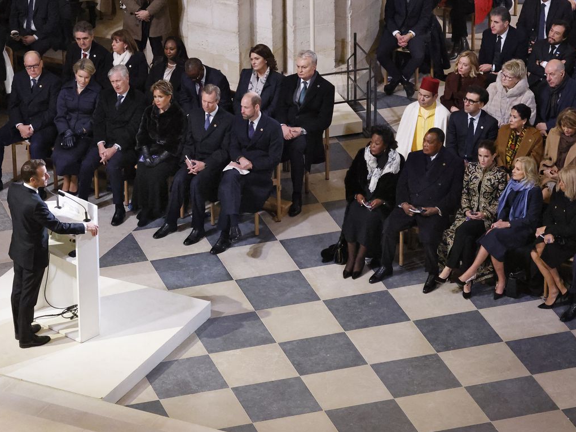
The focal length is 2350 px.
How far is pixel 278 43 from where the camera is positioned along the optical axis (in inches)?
867

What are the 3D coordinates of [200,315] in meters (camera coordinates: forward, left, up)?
(16.15, 0.60, -0.68)

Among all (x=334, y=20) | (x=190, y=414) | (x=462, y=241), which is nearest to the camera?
(x=190, y=414)

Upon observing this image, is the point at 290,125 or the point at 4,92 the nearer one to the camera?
the point at 290,125

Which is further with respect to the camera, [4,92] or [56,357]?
[4,92]

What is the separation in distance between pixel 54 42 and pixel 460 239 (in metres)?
7.27

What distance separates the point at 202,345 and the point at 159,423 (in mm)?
2804

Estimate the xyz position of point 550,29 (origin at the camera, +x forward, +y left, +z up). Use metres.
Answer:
(20.67, -2.31, 1.65)

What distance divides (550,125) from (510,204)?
7.27 ft

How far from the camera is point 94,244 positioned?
1483cm

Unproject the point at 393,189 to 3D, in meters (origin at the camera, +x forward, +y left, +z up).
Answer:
(17.77, -0.80, 0.20)

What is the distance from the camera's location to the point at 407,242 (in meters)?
18.5

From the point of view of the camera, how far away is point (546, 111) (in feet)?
62.9

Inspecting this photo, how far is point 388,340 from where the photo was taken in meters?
16.0

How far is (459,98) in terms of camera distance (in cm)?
2018

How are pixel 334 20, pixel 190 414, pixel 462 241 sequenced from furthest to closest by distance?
pixel 334 20 → pixel 462 241 → pixel 190 414

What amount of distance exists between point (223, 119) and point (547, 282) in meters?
3.37

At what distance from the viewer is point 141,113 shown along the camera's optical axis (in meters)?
19.4

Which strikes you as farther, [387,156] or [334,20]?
[334,20]

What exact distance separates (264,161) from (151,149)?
0.99m

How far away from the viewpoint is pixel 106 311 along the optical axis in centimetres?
1607

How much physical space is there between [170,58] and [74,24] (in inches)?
133

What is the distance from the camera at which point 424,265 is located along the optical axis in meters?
17.9
